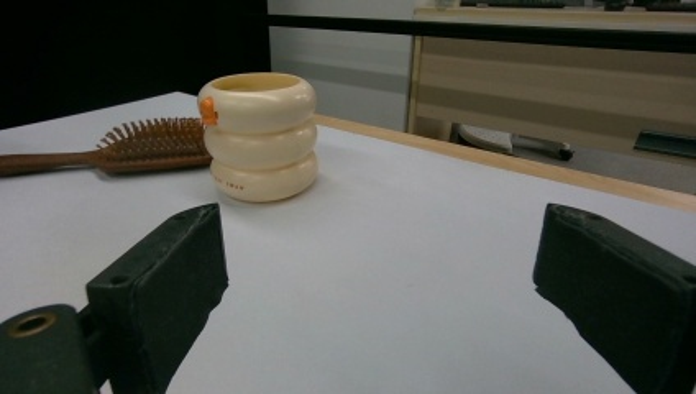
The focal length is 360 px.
<question>From the camera's view, which side of the brown wooden hairbrush faces away from the cream ribbed cup, left or right, so a sideways reach there won't hit the cream ribbed cup?
A. right B. left</question>
<answer>B</answer>
<question>Scanning the photo from left to right, which object comes up first: the cream ribbed cup or the brown wooden hairbrush?
A. the cream ribbed cup B. the brown wooden hairbrush</question>
<answer>B</answer>
